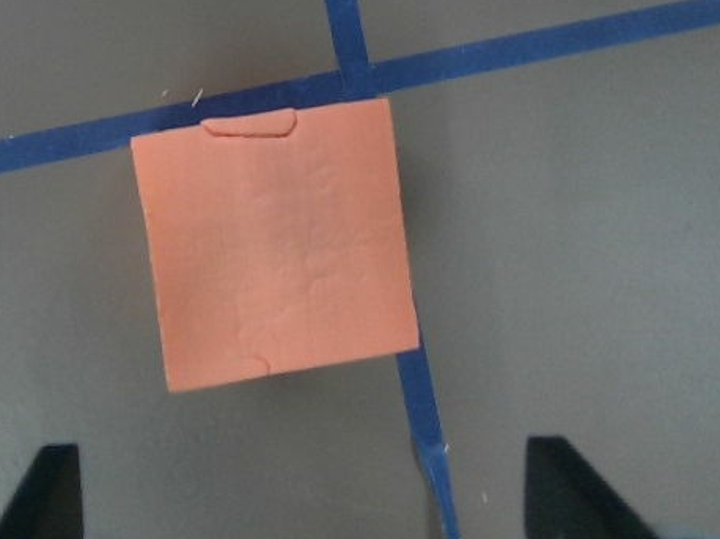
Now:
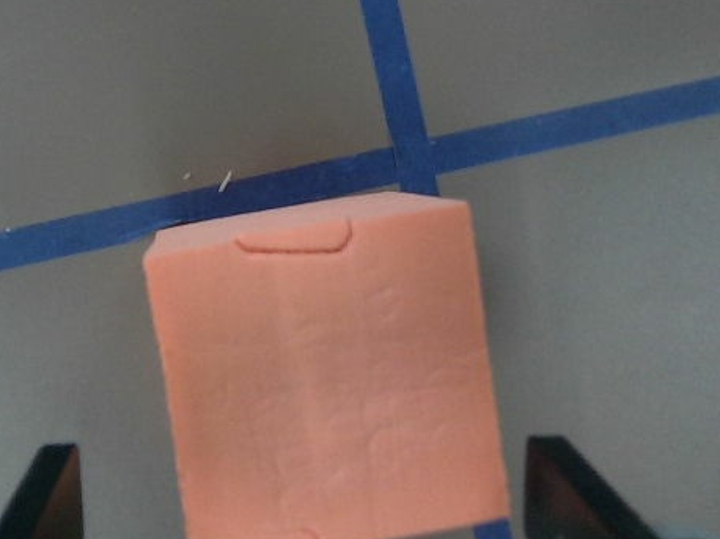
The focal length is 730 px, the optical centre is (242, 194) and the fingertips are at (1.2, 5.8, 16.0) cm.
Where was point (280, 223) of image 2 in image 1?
[240, 119]
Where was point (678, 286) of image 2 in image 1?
[578, 192]
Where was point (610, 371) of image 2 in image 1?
[519, 262]
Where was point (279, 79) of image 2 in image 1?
[243, 11]
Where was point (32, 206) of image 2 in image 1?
[31, 117]
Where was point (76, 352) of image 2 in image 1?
[70, 242]
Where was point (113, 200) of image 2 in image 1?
[102, 113]
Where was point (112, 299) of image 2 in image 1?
[101, 196]
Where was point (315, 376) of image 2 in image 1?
[266, 235]
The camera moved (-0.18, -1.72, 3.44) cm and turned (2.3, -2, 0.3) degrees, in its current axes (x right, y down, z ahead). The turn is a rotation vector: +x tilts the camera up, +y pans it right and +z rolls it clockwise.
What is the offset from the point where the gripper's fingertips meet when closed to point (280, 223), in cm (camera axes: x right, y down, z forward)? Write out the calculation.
Same point in image 1: (240, 119)
Lens distortion: small
Without the rotation = (240, 119) rotated by (-2.3, 2, -0.3) degrees = (265, 148)
Parallax in y = 148 − 223 = -75 px
Pixels from centre = 148 − 194 = -46 px
Depth = (focal length × move down − pixels from centre × move ahead) / parallax = (730 × (-1.72) − (-46) × 3.44) / (-75) = (-1255.6 − (-158.24)) / (-75) = -1097.36 / (-75) = 14.6 cm
Right of the camera = (x − centre x) × depth / focal length = (280 − 242) × 14.6 / 730 = 0.8 cm
Down from the camera = (y − centre y) × depth / focal length = (223 − 194) × 14.6 / 730 = 0.6 cm
Offset = (right, down, depth) − fingertips = (0.8, 0.6, 14.6) − (1.2, 5.8, 16.0) = (-0.4, -5.2, -1.4) cm
Is that point where the fingertips would close? no
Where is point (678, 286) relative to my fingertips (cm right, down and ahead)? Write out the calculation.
Same point in image 1: (578, 192)
Lens distortion: small
Without the rotation = (578, 192) rotated by (-2.3, 2, -0.3) degrees = (610, 220)
Parallax in x = 610 − 678 = -68 px
Pixels from centre = 610 − 242 = 368 px
Depth = (focal length × move right − pixels from centre × move ahead) / parallax = (730 × (-0.18) − 368 × 3.44) / (-68) = (-131.4 − 1265.92) / (-68) = -1397.32 / (-68) = 20.5 cm
Right of the camera = (x − centre x) × depth / focal length = (678 − 242) × 20.5 / 730 = 12.2 cm
Down from the camera = (y − centre y) × depth / focal length = (286 − 194) × 20.5 / 730 = 2.6 cm
Offset = (right, down, depth) − fingertips = (12.2, 2.6, 20.5) − (1.2, 5.8, 16.0) = (11.0, -3.2, 4.5) cm
Is that point where the fingertips would close? no
